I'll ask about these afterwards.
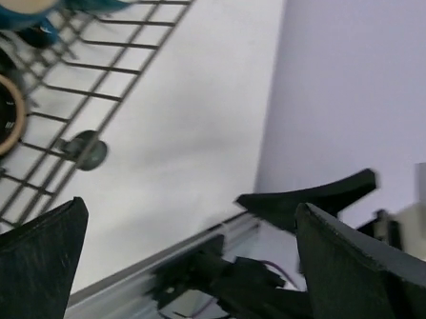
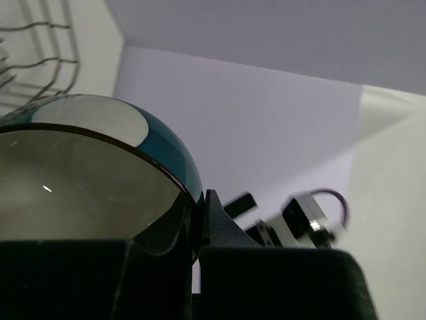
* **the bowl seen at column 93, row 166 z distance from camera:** 16.6 centimetres
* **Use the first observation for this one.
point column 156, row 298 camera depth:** 55.7 centimetres
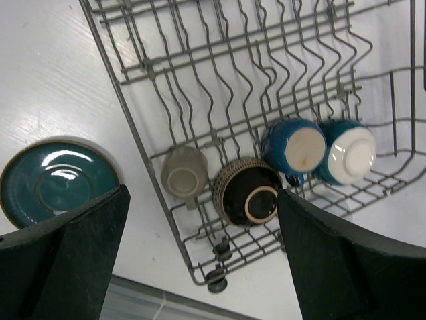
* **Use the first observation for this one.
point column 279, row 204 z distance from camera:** 33.9 centimetres
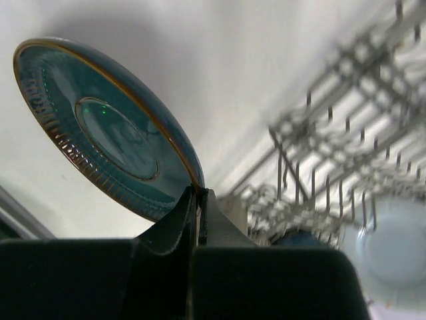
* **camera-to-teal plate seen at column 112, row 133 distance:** 17.3 centimetres
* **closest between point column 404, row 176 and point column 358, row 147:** point column 358, row 147
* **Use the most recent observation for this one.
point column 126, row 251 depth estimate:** 3.4 centimetres
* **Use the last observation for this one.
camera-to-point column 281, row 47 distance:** 19.1 centimetres
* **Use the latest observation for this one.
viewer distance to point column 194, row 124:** 22.7 centimetres
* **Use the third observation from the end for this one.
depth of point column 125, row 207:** 17.7 centimetres
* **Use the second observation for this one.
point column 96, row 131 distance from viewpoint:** 9.8 centimetres
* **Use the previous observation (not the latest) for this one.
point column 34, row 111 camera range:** 31.6 centimetres
